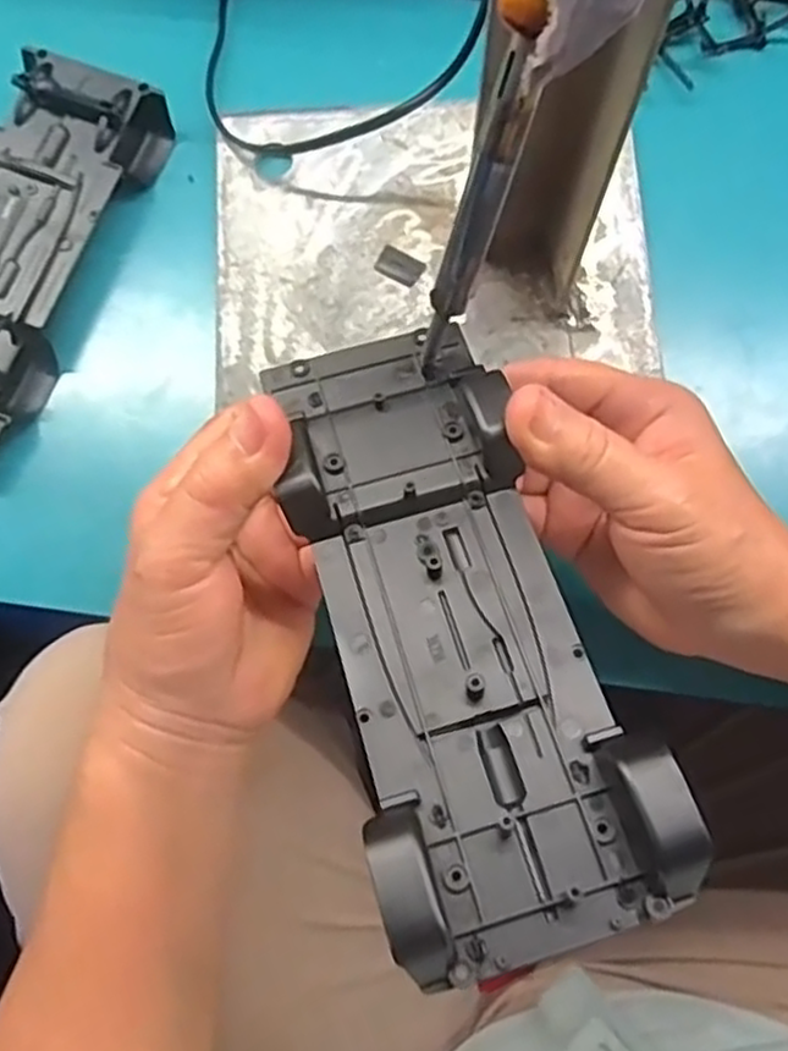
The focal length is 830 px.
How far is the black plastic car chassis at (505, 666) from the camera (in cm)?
24.2
